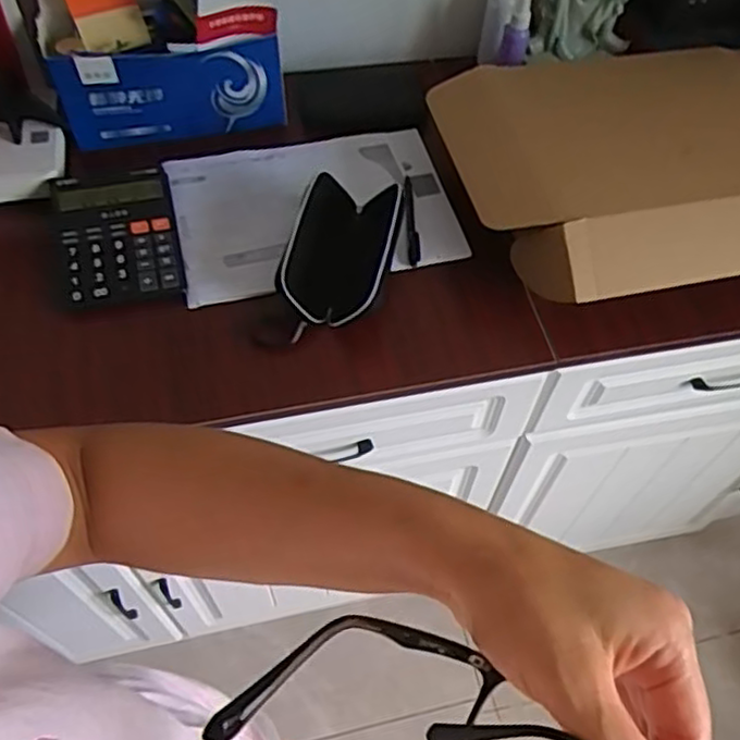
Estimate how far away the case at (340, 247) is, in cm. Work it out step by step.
Edge pixels: (348, 193), (293, 343)
Actual size ≈ 16.5 cm
Size in pixels = sqrt((348 - 293)^2 + (343 - 193)^2) = 160 px
Focal length ≈ 720 px
Distance from the camera = focal length * actual size / size in pixels = 720 * 16.5 / 160 = 74.2 cm
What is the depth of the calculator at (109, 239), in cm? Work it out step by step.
Edge pixels: (108, 178), (124, 303)
Actual size ≈ 13.2 cm
Size in pixels = sqrt((124 - 108)^2 + (303 - 178)^2) = 126 px
Distance from the camera = focal length * actual size / size in pixels = 720 * 13.2 / 126 = 75.4 cm
